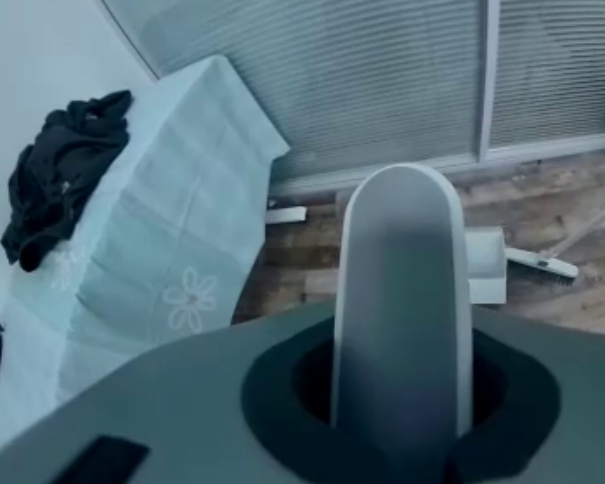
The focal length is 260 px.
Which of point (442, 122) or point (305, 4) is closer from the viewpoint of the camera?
point (305, 4)

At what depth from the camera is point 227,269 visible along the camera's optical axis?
0.74 metres

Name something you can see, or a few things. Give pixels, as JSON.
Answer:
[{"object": "grey handle", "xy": [401, 288]}, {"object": "dustpan", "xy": [486, 266]}]

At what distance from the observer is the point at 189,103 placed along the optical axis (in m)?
0.61

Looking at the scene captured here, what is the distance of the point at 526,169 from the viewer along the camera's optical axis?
31.21 inches

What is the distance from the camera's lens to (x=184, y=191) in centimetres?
61.9

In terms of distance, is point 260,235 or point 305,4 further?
point 260,235

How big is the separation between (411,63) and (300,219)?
2.523 ft

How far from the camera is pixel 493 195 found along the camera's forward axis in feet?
2.76

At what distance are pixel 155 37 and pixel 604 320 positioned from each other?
1.72 meters

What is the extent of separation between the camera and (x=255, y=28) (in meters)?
0.59

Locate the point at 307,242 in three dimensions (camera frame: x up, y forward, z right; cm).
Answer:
(-0.1, 117.8, 2.2)

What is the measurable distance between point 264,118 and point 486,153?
869mm

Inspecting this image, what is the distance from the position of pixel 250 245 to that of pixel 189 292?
0.23 m

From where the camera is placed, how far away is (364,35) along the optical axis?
0.54m

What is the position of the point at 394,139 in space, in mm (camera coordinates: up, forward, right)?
(381, 890, 336)

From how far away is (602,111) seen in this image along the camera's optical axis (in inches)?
18.49
